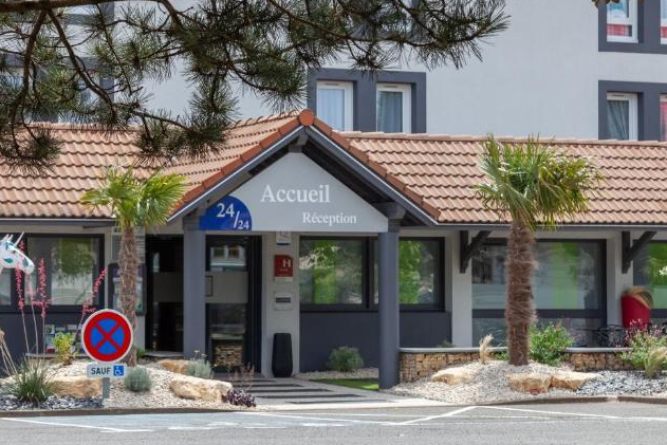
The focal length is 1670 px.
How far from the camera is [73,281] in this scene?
1086 inches

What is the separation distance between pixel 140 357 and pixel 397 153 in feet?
22.0

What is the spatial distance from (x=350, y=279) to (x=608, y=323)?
16.2 ft

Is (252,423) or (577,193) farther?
(577,193)

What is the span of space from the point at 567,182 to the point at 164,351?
306 inches

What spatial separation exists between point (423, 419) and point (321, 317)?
833cm

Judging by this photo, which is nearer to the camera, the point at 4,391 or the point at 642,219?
the point at 4,391

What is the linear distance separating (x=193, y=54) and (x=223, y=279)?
17766 millimetres

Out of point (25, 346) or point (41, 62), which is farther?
point (25, 346)

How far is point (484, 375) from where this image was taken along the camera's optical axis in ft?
83.0

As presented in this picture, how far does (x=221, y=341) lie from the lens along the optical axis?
28837 mm

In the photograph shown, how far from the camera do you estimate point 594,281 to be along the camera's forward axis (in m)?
30.9

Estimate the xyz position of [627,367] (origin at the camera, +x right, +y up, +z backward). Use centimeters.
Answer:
(476, -235, -2713)

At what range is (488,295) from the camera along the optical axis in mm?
30307

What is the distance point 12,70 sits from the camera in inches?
489

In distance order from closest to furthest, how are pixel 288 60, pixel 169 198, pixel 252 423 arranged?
pixel 288 60 < pixel 252 423 < pixel 169 198

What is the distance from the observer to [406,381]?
26489mm

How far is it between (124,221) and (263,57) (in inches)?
510

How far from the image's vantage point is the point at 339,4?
10758mm

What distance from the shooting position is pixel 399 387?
26.1 meters

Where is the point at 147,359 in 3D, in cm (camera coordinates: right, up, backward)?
(-287, -212, -2574)

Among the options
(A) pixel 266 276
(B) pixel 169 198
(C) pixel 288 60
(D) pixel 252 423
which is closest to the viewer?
(C) pixel 288 60

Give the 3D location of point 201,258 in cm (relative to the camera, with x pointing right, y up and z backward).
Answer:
(-202, -55, -2556)
